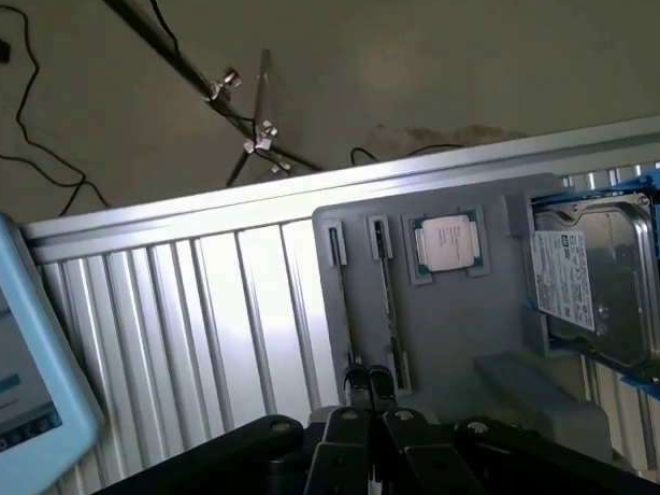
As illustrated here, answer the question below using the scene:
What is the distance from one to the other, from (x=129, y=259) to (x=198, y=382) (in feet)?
0.400

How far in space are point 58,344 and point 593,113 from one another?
4.582 feet

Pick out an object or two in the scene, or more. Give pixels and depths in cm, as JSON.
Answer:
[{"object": "processor", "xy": [447, 246], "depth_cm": 33.5}, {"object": "grey holder", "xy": [458, 338], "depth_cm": 35.0}, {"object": "drive", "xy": [587, 281], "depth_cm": 25.4}]

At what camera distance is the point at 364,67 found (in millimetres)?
1238

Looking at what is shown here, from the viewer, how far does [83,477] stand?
370 millimetres

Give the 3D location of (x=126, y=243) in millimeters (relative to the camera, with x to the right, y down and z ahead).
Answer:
(-175, -3, 361)

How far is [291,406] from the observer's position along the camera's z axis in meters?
0.366

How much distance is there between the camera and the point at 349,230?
0.343 m

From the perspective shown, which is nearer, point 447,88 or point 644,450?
point 644,450

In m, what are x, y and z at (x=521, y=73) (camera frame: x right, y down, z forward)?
(0.558, -0.505, 1.227)

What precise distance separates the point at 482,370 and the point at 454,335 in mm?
35

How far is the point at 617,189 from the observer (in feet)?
0.734

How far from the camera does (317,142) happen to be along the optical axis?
48.74 inches

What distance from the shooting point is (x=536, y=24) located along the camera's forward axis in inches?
48.38

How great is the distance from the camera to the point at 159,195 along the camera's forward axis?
124.8cm

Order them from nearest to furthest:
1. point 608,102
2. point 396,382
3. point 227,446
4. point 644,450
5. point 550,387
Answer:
point 227,446
point 550,387
point 396,382
point 644,450
point 608,102

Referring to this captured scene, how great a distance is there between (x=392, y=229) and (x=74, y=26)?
4.565 feet

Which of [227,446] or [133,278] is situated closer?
[227,446]
